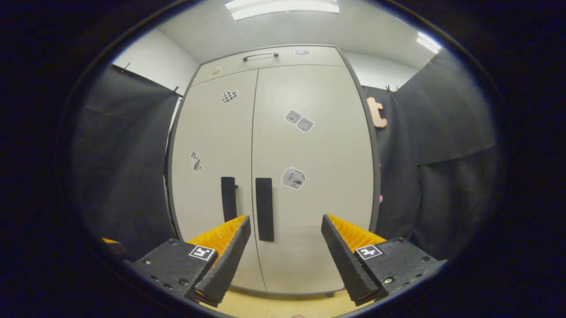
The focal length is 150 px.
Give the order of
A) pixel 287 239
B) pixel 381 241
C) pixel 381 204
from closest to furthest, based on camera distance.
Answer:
pixel 381 241 → pixel 287 239 → pixel 381 204

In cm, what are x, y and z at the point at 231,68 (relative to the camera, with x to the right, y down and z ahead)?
(-17.2, -34.9, 34.0)

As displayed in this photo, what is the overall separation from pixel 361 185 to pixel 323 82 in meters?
0.286

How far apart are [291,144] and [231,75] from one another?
1.034ft

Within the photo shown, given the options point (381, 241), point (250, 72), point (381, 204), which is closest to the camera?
point (381, 241)

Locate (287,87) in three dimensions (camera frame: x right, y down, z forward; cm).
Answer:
(0.8, -20.8, 30.0)

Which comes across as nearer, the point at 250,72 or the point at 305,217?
the point at 305,217

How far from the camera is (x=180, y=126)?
320 mm

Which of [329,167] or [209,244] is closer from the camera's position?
[209,244]

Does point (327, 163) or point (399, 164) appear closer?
point (327, 163)

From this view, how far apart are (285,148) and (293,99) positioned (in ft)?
0.435

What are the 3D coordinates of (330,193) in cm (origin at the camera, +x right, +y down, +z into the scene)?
(9.0, 6.9, 25.9)

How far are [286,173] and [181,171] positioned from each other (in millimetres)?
276

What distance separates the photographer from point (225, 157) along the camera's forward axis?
298 millimetres

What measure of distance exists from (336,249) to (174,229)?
122.7cm

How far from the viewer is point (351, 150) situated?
261mm

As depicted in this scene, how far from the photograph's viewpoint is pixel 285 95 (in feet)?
0.974

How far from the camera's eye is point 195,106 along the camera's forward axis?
326mm

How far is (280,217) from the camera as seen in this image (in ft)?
0.874

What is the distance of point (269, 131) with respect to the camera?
0.290 metres

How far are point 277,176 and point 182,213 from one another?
30.0 cm

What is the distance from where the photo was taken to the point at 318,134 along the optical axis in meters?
0.275

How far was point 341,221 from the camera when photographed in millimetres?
124
